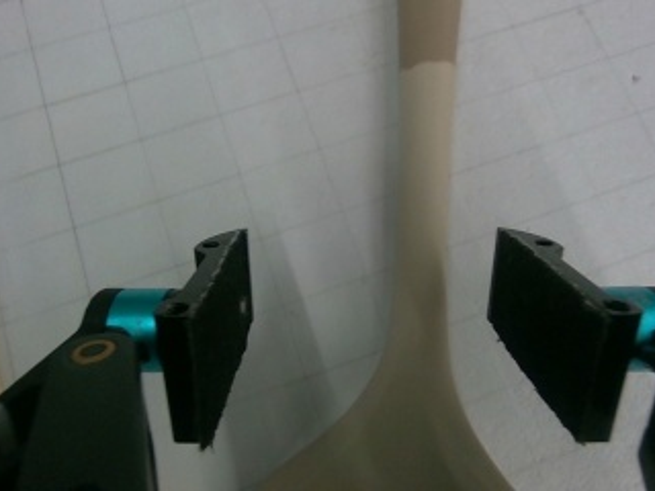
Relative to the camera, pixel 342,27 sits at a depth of 136 millimeters.
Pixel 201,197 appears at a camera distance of 124 millimeters.
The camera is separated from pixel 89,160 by 125 millimeters.
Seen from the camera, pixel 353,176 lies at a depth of 126 millimeters.
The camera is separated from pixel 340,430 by 112 millimeters.
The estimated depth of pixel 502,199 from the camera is 126 millimeters.
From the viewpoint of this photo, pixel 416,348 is 116 millimeters away.
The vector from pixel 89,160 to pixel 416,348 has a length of 105 millimeters.
